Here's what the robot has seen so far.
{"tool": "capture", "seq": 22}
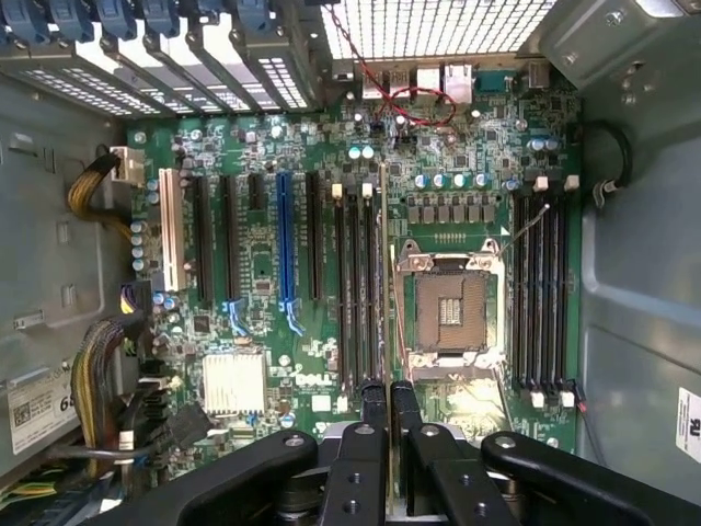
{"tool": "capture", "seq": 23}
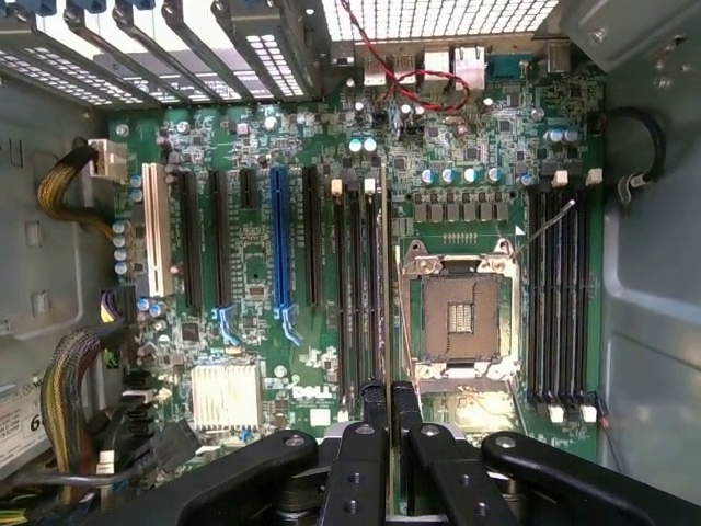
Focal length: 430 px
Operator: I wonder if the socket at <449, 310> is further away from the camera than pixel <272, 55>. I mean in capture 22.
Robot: Yes.
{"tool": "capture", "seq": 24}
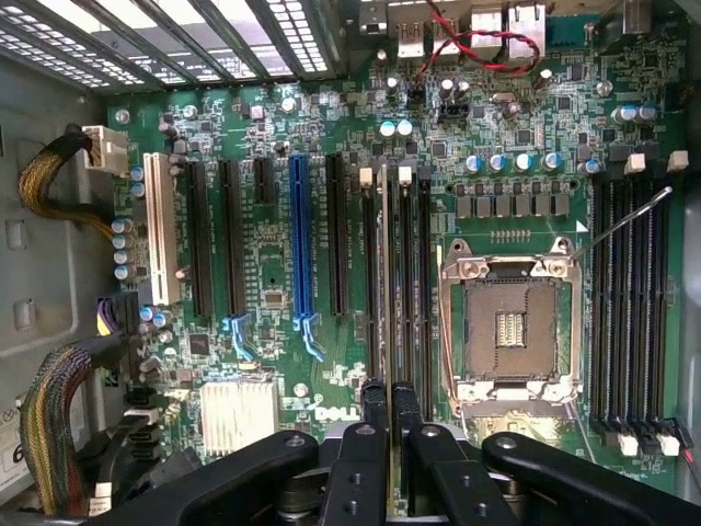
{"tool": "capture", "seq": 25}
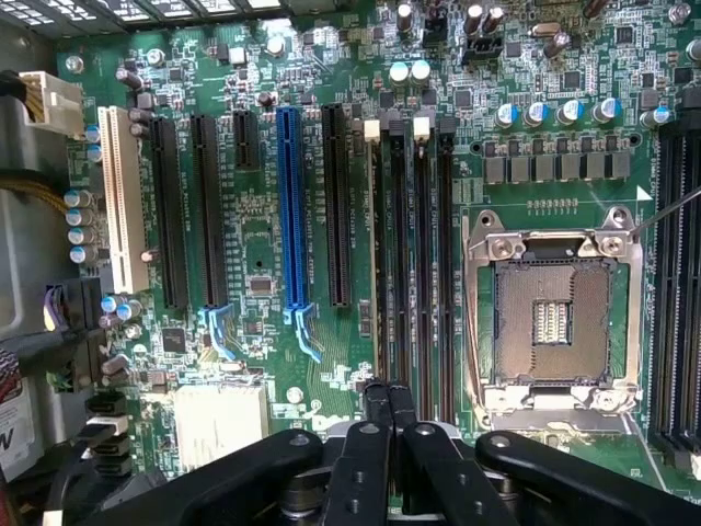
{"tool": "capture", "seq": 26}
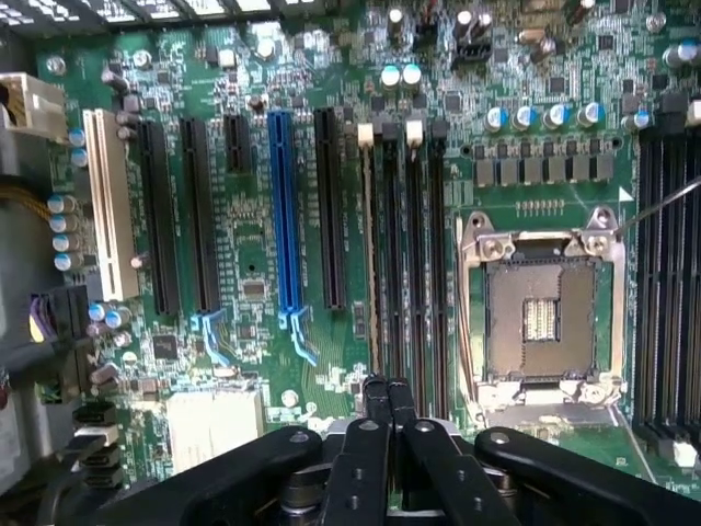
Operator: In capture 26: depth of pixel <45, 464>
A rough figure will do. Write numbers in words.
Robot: Twenty-one centimetres.
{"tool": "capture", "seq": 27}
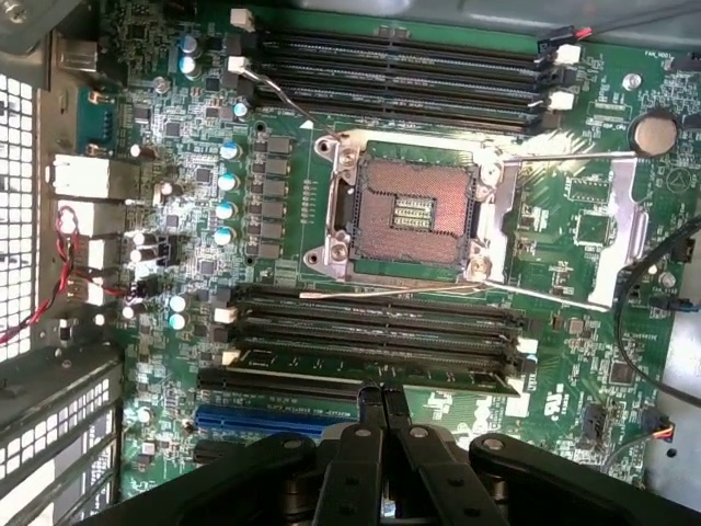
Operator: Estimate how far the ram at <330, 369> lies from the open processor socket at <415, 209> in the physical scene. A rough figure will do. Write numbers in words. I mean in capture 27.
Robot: Nine centimetres.
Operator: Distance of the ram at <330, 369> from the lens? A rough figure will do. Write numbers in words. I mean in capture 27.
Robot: Twenty-one centimetres.
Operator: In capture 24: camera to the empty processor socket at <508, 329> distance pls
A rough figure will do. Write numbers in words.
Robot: Twenty-four centimetres.
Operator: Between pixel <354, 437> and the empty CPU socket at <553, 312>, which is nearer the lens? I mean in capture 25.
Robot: Pixel <354, 437>.
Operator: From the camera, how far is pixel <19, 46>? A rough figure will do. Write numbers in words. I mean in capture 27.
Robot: Sixteen centimetres.
